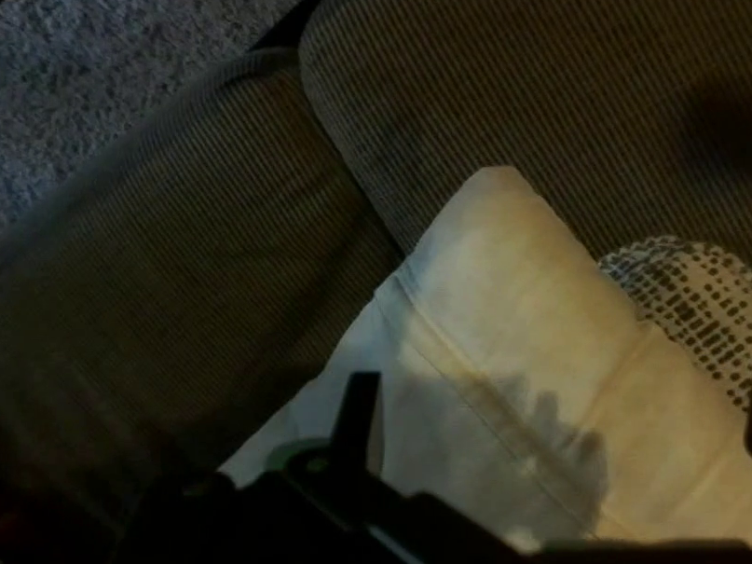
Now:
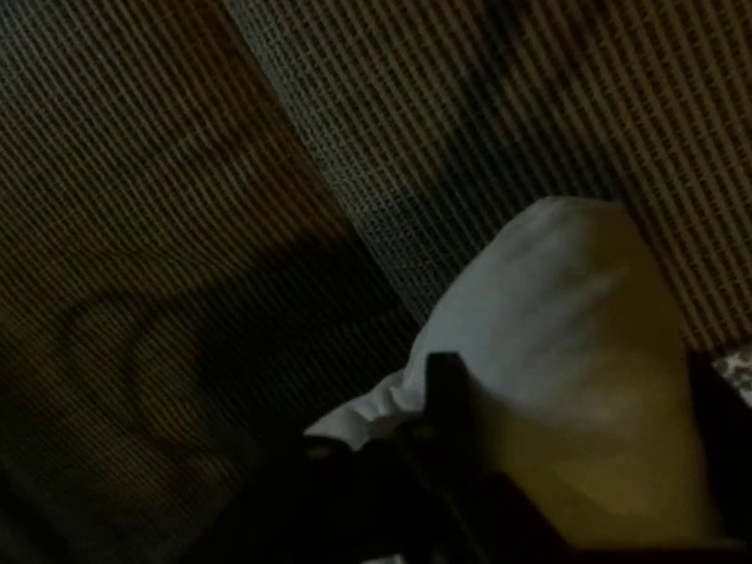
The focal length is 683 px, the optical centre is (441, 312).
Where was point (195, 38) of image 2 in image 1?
[297, 130]
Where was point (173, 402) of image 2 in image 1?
[276, 346]
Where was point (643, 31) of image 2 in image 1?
[523, 111]
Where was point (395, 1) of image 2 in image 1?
[404, 105]
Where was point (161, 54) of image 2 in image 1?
[279, 139]
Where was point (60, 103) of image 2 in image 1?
[219, 169]
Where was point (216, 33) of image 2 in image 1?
[308, 126]
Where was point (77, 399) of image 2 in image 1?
[213, 351]
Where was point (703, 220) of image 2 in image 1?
[565, 200]
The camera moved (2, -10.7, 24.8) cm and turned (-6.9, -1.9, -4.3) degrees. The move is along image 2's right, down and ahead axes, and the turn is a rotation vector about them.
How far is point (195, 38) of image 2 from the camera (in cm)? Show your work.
Same point in image 1: (297, 130)
Lens distortion: small
Without the rotation = (297, 130) rotated by (6.9, 1.9, 4.3) degrees = (333, 30)
Disparity in x = 333 - 195 = 138 px
Pixels from centre = 333 - 441 = -108 px
Depth = (focal length * move right - pixels from centre * move ahead) / disparity = (683 * 2 - (-108) * 24.8) / 138 = (1366 - (-2678.4)) / 138 = 4044.4 / 138 = 29.3 cm
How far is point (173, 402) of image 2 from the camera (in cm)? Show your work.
Same point in image 1: (276, 346)
Lens distortion: small
Without the rotation = (276, 346) rotated by (6.9, 1.9, 4.3) degrees = (300, 252)
Disparity in y = 252 - 402 = -150 px
Pixels from centre = 252 - 312 = -60 px
Depth = (focal length * move down - pixels from centre * move ahead) / disparity = (683 * (-10.7) - (-60) * 24.8) / (-150) = (-7308.1 - (-1488)) / (-150) = -5820.1 / (-150) = 38.8 cm
